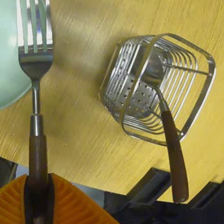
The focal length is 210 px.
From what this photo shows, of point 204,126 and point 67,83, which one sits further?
point 204,126

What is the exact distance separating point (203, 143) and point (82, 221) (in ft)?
0.99

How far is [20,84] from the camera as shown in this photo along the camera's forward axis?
225 mm

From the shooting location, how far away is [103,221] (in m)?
0.09

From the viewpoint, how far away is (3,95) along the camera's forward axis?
8.85 inches

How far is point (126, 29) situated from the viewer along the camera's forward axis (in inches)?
9.81

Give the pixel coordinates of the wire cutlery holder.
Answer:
(187, 95)

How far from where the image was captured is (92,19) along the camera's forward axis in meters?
0.23

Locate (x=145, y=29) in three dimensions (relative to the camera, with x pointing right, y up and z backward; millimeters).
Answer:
(50, 117, -255)

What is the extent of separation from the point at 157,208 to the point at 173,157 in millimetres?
644

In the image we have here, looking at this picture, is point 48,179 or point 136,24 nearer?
point 48,179

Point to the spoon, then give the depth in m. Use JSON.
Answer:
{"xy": [166, 118], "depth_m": 0.201}

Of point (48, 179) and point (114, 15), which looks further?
point (114, 15)

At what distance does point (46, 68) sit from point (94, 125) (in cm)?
13.8

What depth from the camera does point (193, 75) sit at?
0.29 meters

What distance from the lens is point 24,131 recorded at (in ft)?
0.86

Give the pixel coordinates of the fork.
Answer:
(35, 47)

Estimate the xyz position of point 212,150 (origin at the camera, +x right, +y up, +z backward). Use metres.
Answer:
(0.189, -0.079, -0.352)

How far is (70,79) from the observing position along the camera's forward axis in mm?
253

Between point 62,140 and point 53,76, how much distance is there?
9.9cm
